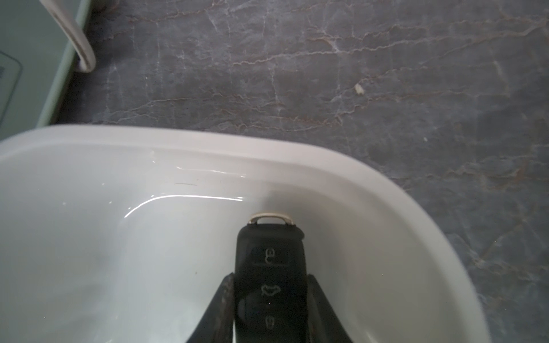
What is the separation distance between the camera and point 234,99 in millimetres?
128

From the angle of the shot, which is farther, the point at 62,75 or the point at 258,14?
the point at 258,14

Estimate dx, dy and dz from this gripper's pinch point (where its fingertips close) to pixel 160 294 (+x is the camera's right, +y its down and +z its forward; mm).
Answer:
(-61, 13, 11)

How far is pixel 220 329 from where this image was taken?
6.4 cm

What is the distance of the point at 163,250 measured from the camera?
10.9 centimetres

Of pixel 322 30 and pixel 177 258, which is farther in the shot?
pixel 322 30

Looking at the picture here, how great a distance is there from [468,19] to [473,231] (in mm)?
127

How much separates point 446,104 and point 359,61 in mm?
59

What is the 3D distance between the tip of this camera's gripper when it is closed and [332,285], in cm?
3.8

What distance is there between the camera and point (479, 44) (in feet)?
0.406

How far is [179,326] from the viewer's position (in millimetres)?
104

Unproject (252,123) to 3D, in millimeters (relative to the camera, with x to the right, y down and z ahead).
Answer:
(-11, -29, 125)

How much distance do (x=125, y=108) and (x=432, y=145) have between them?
0.199m

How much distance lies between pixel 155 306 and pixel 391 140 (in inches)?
6.47

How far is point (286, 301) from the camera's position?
0.263 ft

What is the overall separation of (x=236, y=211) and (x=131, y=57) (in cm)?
12.7

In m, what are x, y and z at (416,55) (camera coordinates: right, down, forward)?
(0.097, -0.070, 0.125)

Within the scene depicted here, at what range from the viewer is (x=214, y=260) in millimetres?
108

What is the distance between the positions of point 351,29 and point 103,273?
0.206 metres

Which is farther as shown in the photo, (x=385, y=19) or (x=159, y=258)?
(x=385, y=19)

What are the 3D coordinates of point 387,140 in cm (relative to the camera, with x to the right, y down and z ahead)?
(7.4, -1.7, 11.9)

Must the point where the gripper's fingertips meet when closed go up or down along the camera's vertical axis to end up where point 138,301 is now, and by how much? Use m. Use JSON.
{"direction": "down", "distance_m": 0.017}

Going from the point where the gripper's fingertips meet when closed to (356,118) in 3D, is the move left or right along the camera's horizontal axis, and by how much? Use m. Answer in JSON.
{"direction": "right", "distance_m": 0.055}

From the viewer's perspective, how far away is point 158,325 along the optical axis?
0.344ft

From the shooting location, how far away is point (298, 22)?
13.3 cm
